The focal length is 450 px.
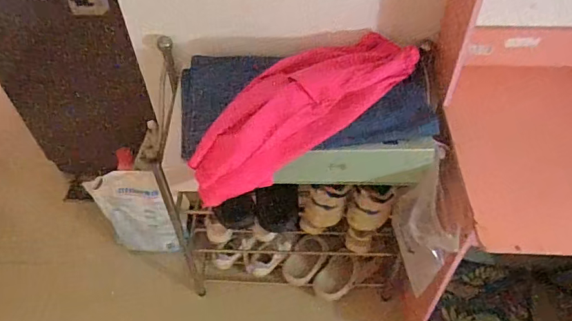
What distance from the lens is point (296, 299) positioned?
1.381 m

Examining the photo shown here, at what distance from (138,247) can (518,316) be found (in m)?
1.076

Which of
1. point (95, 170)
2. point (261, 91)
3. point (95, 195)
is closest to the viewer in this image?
point (261, 91)

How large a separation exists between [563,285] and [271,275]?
2.620ft

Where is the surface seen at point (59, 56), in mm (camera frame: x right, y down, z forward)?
(-624, -287, 1253)

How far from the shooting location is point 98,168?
4.762 ft

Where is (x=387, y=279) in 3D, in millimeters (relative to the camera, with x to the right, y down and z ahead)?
(287, 338, 1291)

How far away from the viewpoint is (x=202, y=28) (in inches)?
39.22

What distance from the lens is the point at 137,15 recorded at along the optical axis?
95.2cm

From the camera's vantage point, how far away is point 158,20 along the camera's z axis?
0.969 meters

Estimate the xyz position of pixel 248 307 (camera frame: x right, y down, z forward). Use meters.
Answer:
(-0.116, 0.456, 1.414)

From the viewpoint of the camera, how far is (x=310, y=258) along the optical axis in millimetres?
1352

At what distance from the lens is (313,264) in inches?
53.26

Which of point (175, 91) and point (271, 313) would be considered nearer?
point (175, 91)

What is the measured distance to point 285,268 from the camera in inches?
53.69

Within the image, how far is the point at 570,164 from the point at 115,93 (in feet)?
4.116

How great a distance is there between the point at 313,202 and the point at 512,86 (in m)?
0.640

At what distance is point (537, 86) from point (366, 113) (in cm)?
55.8

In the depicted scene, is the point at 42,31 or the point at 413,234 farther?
the point at 42,31

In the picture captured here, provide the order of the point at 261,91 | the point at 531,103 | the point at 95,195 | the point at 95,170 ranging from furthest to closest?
the point at 95,170 → the point at 95,195 → the point at 531,103 → the point at 261,91

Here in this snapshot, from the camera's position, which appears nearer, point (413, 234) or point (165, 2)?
point (413, 234)

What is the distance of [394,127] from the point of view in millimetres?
873

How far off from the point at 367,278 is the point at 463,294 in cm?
26.2
